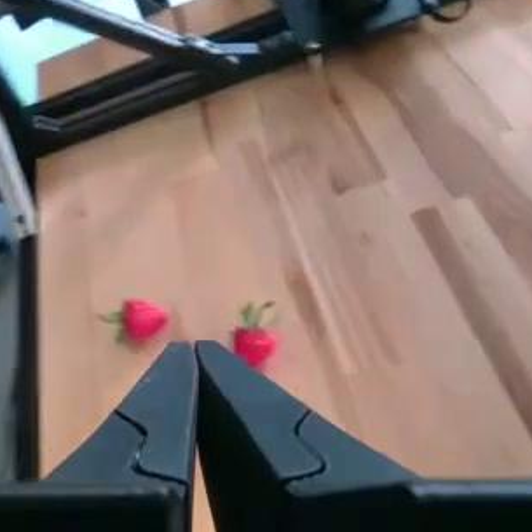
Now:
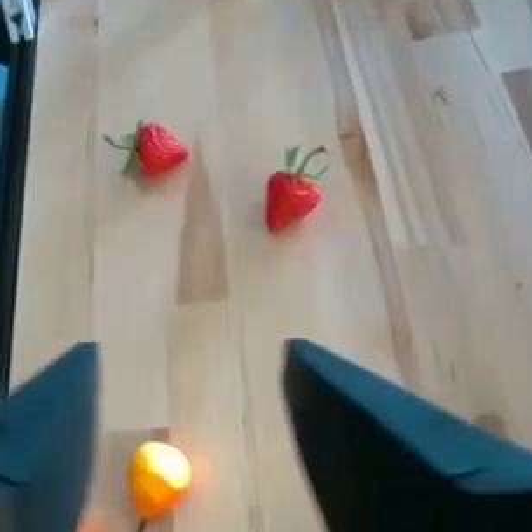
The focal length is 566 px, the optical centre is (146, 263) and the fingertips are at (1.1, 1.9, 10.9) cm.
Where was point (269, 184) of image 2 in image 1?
[233, 337]
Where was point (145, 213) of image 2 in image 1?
[138, 371]
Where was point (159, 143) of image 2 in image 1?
[141, 316]
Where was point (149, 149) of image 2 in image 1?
[133, 322]
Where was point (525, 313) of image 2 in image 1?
[459, 419]
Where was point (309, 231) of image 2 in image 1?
[271, 372]
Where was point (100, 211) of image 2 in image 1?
[101, 375]
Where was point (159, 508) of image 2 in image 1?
out of view
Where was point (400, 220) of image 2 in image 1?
[346, 351]
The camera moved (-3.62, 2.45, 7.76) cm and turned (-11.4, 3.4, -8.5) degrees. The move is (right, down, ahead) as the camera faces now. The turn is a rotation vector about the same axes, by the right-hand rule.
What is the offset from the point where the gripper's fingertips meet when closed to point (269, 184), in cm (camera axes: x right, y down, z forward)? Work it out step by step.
Same point in image 1: (233, 337)
Lens distortion: small
Corrected for the turn = (233, 337) rotated by (11.4, -3.4, 8.5) degrees = (195, 234)
Parallax in x = 195 - 269 = -74 px
Pixels from centre = 195 - 146 = 49 px
Depth = (focal length * move right - pixels from centre * move ahead) / parallax = (566 * (-3.62) - 49 * 7.76) / (-74) = (-2048.92 - 380.24) / (-74) = -2429.16 / (-74) = 32.8 cm
Right of the camera = (x - centre x) * depth / focal length = (269 - 146) * 32.8 / 566 = 7.1 cm
Down from the camera = (y - centre y) * depth / focal length = (184 - 263) * 32.8 / 566 = -4.6 cm
Offset = (right, down, depth) - fingertips = (7.1, -4.6, 32.8) - (1.1, 1.9, 10.9) = (6.0, -6.5, 21.9) cm
Is that point where the fingertips would close? no
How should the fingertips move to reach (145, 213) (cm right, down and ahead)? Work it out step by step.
Same point in image 1: (138, 371)
Lens distortion: small
Corrected for the turn = (138, 371) rotated by (11.4, -3.4, 8.5) degrees = (97, 253)
Parallax in x = 97 - 145 = -48 px
Pixels from centre = 97 - 146 = -49 px
Depth = (focal length * move right - pixels from centre * move ahead) / parallax = (566 * (-3.62) - (-49) * 7.76) / (-48) = (-2048.92 - (-380.24)) / (-48) = -1668.68 / (-48) = 34.8 cm
Right of the camera = (x - centre x) * depth / focal length = (145 - 146) * 34.8 / 566 = -0.1 cm
Down from the camera = (y - centre y) * depth / focal length = (213 - 263) * 34.8 / 566 = -3.1 cm
Offset = (right, down, depth) - fingertips = (-0.1, -3.1, 34.8) - (1.1, 1.9, 10.9) = (-1.2, -5.0, 23.9) cm
Is that point where the fingertips would close? no
